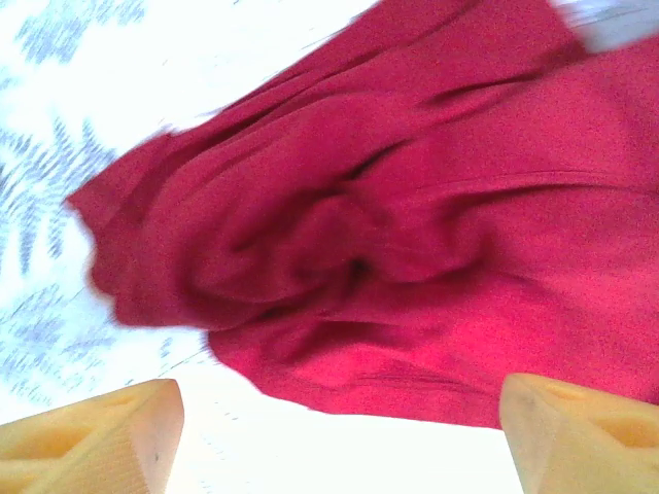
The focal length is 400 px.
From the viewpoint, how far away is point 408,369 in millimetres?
206

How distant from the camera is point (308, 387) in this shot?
20.7 centimetres

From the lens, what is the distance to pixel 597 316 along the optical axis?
0.164m

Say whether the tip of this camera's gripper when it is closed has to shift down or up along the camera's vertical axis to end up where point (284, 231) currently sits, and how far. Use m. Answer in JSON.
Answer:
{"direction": "up", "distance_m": 0.042}

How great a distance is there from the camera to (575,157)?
16.8 cm

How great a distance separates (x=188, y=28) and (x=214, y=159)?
118 mm

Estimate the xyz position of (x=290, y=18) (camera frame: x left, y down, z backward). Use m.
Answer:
(0.026, -0.139, -0.241)

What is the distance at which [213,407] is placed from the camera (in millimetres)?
221

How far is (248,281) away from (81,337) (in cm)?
12.6

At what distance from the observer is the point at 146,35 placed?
0.814 ft

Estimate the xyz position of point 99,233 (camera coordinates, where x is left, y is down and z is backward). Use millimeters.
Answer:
(139, -9, -236)

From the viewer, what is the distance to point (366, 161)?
18.5 cm

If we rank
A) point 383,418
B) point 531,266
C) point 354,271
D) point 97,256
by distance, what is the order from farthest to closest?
1. point 97,256
2. point 383,418
3. point 354,271
4. point 531,266

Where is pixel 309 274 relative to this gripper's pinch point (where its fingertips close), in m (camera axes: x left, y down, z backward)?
(0.013, -0.022, -0.089)

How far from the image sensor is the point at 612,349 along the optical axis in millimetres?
167

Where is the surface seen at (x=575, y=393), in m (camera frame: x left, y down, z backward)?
(-0.048, 0.029, -0.079)

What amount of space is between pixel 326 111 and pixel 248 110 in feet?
0.229

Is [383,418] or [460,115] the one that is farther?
[383,418]

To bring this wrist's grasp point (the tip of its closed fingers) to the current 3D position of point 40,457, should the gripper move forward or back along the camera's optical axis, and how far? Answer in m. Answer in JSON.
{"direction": "back", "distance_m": 0.030}

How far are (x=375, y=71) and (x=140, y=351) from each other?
203 millimetres

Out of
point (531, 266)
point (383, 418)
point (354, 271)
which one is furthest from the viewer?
point (383, 418)

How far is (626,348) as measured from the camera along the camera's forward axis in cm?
16.5

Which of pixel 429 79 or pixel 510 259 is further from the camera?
pixel 429 79

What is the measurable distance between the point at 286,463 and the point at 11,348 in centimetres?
17.6

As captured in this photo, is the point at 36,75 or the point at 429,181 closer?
the point at 429,181

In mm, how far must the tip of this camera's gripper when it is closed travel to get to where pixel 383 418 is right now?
134

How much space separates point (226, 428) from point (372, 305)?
0.370 feet
